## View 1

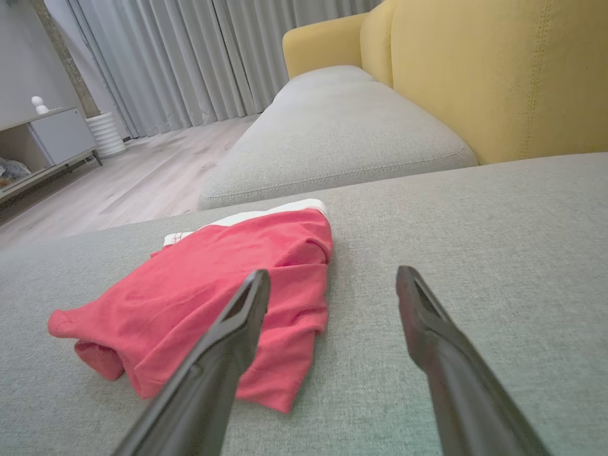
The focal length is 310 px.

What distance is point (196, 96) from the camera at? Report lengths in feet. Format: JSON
{"estimate_ft": 11.6}

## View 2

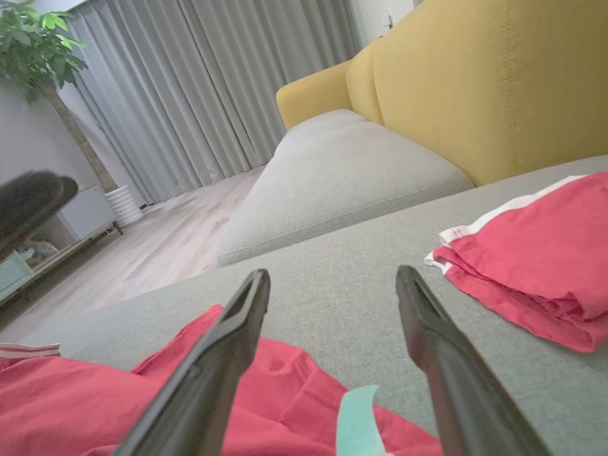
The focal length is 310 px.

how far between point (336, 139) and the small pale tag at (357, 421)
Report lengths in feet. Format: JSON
{"estimate_ft": 3.7}

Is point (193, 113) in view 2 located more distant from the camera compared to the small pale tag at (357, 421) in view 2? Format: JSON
{"estimate": true}

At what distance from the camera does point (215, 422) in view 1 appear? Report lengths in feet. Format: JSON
{"estimate_ft": 0.2}

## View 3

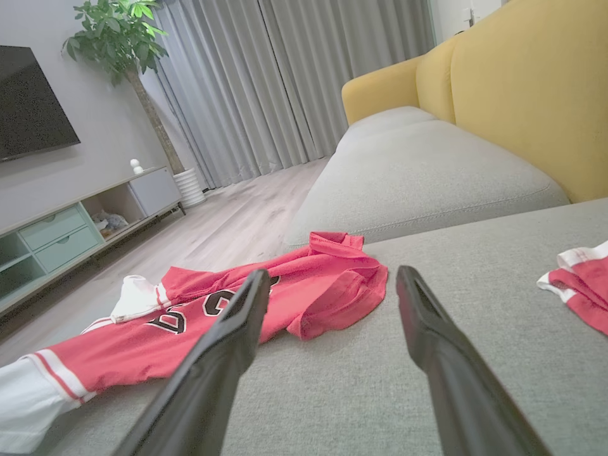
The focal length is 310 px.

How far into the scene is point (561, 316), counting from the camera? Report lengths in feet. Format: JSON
{"estimate_ft": 0.7}

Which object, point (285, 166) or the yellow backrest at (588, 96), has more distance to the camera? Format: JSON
{"estimate": "point (285, 166)"}

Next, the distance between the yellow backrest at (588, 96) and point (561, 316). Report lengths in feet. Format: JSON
{"estimate_ft": 1.5}

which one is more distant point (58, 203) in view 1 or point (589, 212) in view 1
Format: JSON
{"estimate": "point (58, 203) in view 1"}

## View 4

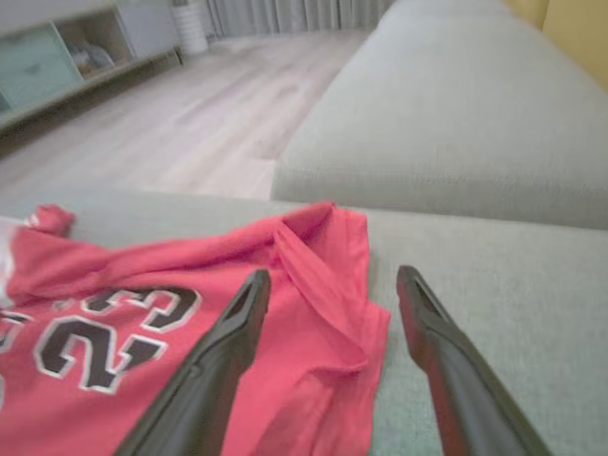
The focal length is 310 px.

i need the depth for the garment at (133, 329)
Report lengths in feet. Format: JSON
{"estimate_ft": 0.7}

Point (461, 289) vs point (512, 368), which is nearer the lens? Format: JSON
{"estimate": "point (512, 368)"}

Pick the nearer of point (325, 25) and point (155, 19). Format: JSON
{"estimate": "point (155, 19)"}

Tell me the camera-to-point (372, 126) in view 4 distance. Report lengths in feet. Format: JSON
{"estimate_ft": 1.6}

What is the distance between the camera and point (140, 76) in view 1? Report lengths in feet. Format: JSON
{"estimate_ft": 11.4}

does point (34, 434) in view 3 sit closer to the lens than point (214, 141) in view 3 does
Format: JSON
{"estimate": true}

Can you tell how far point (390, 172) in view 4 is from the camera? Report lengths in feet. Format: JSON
{"estimate_ft": 1.4}

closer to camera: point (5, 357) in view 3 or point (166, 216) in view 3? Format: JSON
{"estimate": "point (5, 357) in view 3"}

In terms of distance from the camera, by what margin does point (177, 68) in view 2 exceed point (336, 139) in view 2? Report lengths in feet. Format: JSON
{"estimate_ft": 7.3}

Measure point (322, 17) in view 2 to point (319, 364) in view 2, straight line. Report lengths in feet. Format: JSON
{"estimate_ft": 12.2}

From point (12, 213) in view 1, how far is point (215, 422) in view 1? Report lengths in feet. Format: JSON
{"estimate_ft": 9.1}

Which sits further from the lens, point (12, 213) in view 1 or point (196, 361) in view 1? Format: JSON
{"estimate": "point (12, 213) in view 1"}

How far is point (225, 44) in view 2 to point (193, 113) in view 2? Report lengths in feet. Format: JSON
{"estimate_ft": 2.5}

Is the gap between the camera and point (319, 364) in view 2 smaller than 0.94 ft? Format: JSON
{"estimate": true}

